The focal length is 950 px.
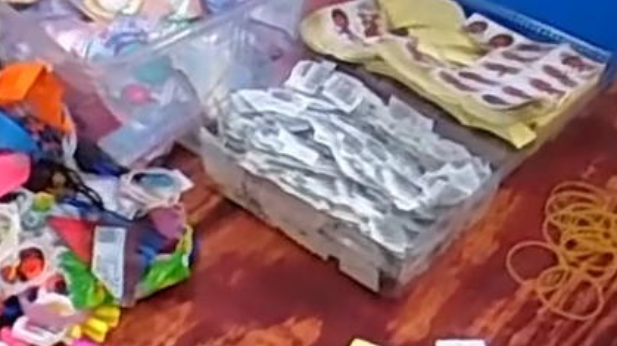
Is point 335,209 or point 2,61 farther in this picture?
point 2,61

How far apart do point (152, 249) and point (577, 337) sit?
11.47 inches

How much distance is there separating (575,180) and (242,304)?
11.32 inches

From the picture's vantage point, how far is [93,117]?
2.260ft

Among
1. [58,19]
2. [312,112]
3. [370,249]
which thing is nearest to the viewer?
[370,249]

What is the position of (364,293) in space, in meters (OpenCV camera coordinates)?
(0.038, 0.082, 0.655)

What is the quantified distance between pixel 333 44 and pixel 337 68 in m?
0.019

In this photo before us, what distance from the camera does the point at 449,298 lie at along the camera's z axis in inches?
25.78

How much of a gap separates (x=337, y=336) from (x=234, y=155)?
5.76 inches

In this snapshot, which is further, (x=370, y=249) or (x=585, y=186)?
(x=585, y=186)

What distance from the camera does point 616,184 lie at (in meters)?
0.758

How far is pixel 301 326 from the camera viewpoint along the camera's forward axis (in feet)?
2.065

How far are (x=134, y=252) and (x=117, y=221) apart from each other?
30mm

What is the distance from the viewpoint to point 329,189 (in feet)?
2.093

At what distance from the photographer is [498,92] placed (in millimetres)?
719

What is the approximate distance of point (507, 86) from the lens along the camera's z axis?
728 mm

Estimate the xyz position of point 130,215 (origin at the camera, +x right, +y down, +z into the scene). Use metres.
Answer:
(-0.128, 0.031, 0.689)

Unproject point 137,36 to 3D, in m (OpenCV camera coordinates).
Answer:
(-0.140, -0.112, 0.781)

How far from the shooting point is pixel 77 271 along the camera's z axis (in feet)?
2.036

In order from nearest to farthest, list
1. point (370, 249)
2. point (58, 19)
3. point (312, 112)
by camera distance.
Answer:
1. point (370, 249)
2. point (312, 112)
3. point (58, 19)

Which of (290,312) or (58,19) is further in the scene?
(58,19)

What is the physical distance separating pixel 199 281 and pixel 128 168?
4.56 inches

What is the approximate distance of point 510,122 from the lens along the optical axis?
27.03 inches
